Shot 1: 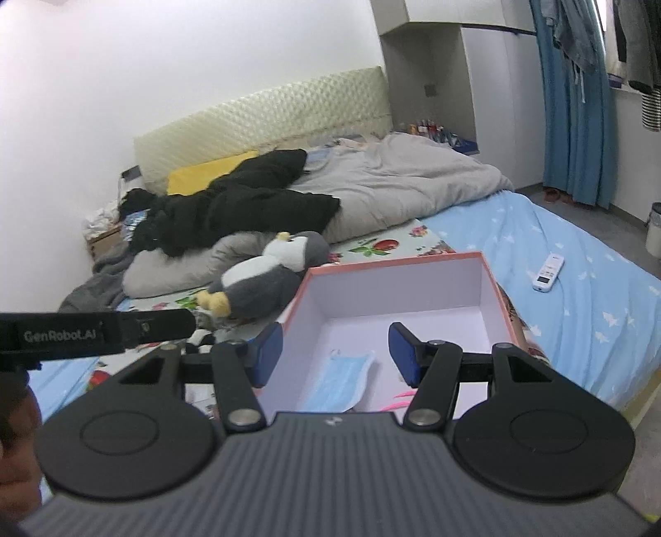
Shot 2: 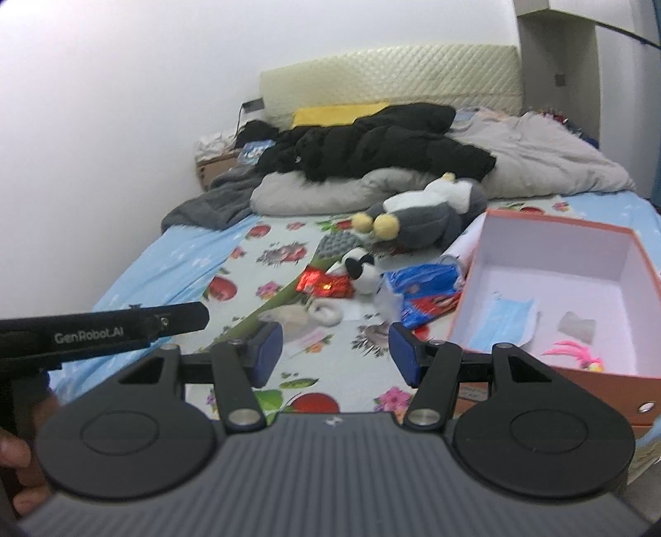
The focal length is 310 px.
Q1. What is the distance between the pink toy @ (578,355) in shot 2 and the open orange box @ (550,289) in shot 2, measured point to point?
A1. In the real scene, the pink toy @ (578,355) in shot 2 and the open orange box @ (550,289) in shot 2 are separated by 15.6 cm, point to point.

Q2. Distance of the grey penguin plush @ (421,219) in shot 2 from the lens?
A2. Looking through the camera, the grey penguin plush @ (421,219) in shot 2 is about 56.6 cm away.

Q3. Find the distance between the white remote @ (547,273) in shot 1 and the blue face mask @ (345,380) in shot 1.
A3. A string stretched from the white remote @ (547,273) in shot 1 to the blue face mask @ (345,380) in shot 1 would measure 45.4 cm.

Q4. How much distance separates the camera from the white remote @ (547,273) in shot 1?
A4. Measured from the camera, the white remote @ (547,273) in shot 1 is 52.0 cm away.

